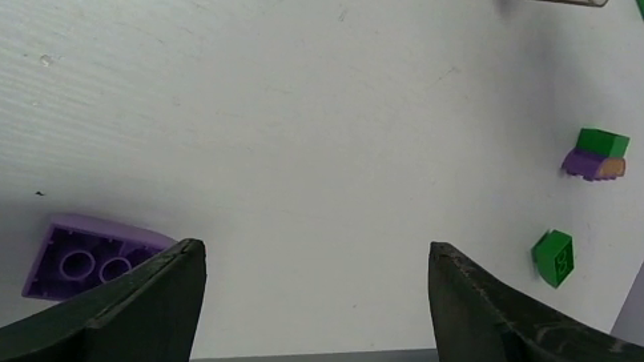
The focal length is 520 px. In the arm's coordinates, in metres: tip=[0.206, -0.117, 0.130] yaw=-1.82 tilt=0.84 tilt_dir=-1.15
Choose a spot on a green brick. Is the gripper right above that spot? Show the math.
Green brick: at (596, 141)
Going straight down, the gripper lands at: (149, 153)
Error right in the picture ≈ 0.392 m
Error up in the picture ≈ -0.066 m (measured in the arm's xy plane; from this camera angle, the point appears above the landing spot)
Picture right, in the arm's axes = (cos(yaw), sin(yaw)) = (cos(-1.82), sin(-1.82)) = (-0.247, -0.969)
Picture up, in the arm's axes = (-sin(yaw), cos(yaw)) = (0.969, -0.247)
Move = error right × picture right + error up × picture up = 0.392 × (-0.247, -0.969) + (-0.066) × (0.969, -0.247) = (-0.161, -0.364) m
Target = tip + move = (0.206, -0.117) + (-0.161, -0.364) = (0.045, -0.481) m
Distance to move = √((-0.161)² + (-0.364)²) = 0.398 m
Lined up (within 0.02 m)? 0.398 ≥ 0.02, so no
